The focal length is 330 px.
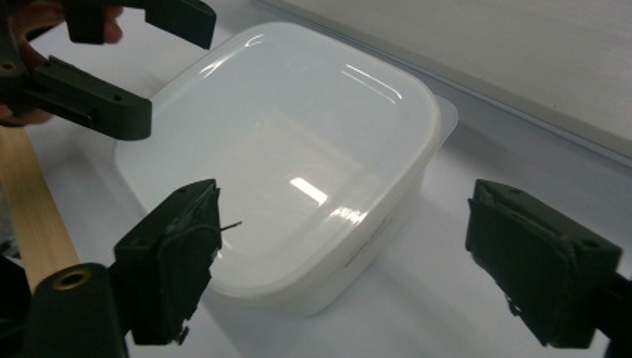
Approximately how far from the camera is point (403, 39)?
0.716 ft

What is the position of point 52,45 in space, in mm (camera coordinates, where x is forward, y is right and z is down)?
(355, -290, -147)

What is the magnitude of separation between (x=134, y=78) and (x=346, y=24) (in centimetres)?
19.3

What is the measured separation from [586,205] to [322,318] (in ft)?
0.451

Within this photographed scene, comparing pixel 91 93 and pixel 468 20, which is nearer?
pixel 91 93

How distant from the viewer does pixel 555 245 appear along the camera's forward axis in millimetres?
65

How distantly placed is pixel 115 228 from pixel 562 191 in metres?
0.257

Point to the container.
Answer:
[298,134]

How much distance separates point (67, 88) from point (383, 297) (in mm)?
156

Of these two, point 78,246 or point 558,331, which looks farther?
point 78,246

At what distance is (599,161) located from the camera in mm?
163

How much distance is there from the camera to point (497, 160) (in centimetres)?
17.5

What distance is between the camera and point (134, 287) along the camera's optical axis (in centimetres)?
6.0

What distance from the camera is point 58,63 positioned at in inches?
4.89

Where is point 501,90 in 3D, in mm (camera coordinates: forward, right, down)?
(181, 104, -50)

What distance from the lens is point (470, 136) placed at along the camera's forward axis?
0.611ft

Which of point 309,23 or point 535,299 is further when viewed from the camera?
point 309,23

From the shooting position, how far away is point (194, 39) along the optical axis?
19.4 centimetres
